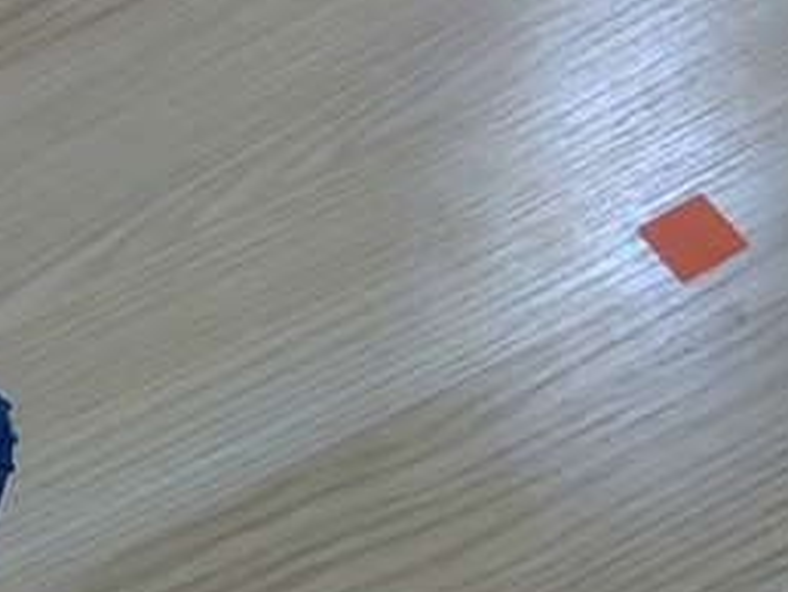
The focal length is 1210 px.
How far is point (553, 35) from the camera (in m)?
0.342
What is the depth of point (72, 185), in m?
0.351
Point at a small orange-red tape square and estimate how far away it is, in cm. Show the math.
Location: (694, 240)
Edges: (674, 206), (712, 269)
Size in pixels = √((712 - 674)² + (269 - 206)²) = 74 px
Physical size ≈ 2.0 cm
Distance = focal length × physical size / size in pixels = 1210 × 2.0 / 74 = 32.7 cm
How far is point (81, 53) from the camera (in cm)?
36.8
